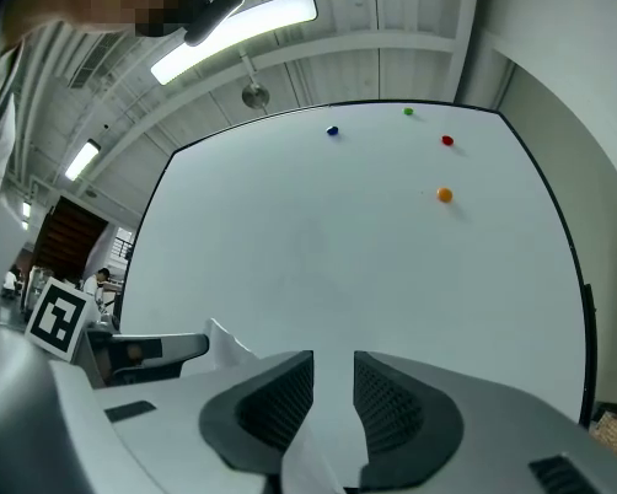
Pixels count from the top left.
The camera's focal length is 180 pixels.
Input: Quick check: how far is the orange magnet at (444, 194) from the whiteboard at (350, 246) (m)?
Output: 0.207 m
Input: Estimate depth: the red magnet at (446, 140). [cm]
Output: 34.0 cm
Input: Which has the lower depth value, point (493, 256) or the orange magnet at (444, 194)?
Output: Point (493, 256)
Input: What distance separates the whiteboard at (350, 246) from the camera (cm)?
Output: 30.7 cm
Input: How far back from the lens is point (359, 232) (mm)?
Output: 313 mm
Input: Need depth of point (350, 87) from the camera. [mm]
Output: 1332 mm
